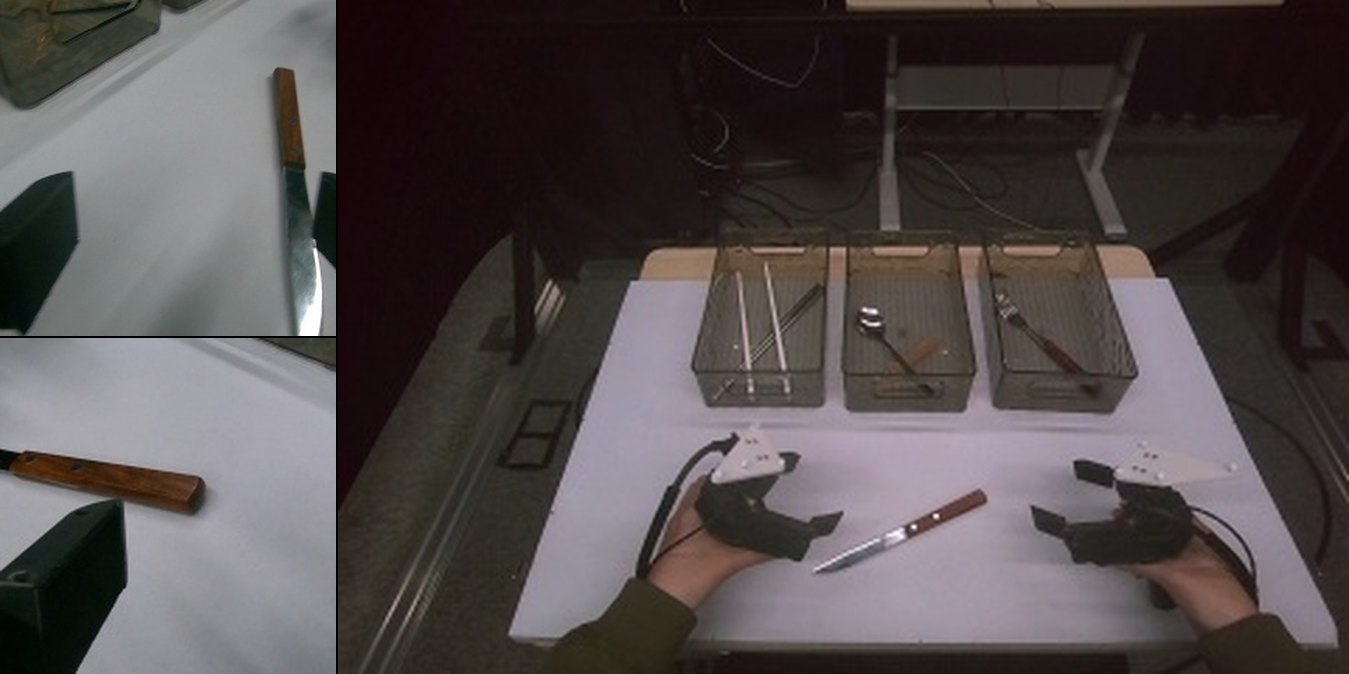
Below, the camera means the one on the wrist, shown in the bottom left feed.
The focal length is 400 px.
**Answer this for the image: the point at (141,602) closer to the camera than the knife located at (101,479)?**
Yes

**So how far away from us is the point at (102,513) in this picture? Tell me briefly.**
Estimated at 8.7 centimetres.

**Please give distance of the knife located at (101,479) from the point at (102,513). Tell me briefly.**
roughly 10.2 centimetres

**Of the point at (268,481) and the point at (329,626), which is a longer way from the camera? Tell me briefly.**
Probably the point at (268,481).

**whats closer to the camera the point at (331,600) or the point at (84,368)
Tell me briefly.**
Looks like the point at (331,600).

